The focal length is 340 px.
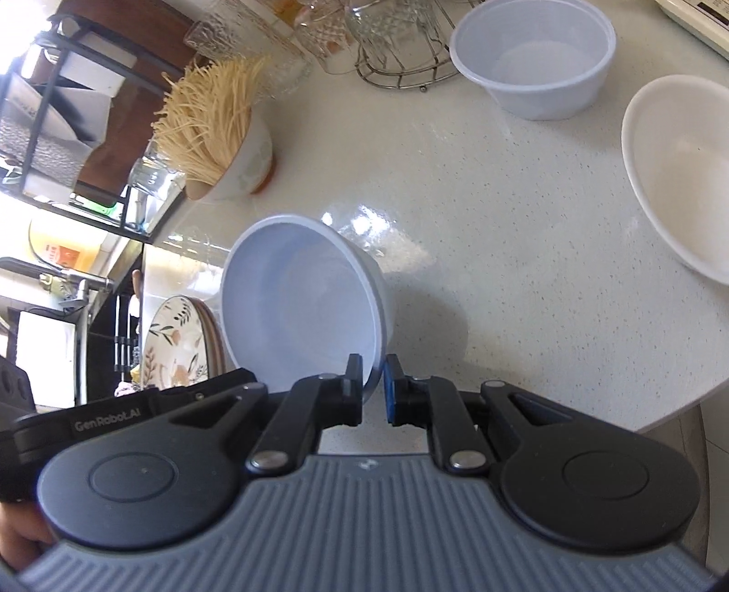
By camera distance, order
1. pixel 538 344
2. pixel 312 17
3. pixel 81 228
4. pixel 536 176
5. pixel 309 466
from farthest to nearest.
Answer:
pixel 81 228 > pixel 312 17 > pixel 536 176 > pixel 538 344 > pixel 309 466

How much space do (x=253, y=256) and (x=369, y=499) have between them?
0.16 metres

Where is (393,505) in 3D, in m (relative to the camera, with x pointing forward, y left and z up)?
(0.044, -0.004, -0.036)

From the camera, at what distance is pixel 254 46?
0.984 ft

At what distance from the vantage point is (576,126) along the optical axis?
179mm

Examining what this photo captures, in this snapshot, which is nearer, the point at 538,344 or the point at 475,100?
the point at 538,344

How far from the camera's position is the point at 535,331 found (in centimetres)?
17.3

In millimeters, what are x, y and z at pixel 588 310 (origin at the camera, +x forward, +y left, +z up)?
(158, -121, -17)

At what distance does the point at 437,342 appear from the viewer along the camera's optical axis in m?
0.20

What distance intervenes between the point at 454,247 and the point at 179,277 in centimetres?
39.3

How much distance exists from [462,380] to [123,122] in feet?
1.98

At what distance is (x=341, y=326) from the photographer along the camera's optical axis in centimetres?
18.7

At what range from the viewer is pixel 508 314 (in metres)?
0.18

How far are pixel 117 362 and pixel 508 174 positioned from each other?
84.3cm

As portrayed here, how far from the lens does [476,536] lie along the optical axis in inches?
1.43

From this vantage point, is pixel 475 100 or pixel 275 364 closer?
pixel 275 364

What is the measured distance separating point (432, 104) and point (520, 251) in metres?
0.15

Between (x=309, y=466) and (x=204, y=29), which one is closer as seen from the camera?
(x=309, y=466)

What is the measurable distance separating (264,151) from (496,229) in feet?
0.77

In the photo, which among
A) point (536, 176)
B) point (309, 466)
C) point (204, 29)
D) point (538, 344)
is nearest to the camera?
point (309, 466)

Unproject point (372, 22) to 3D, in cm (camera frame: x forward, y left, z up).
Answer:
(19.6, -0.2, 19.0)

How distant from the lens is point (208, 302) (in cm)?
36.6

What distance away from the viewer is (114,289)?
677 mm
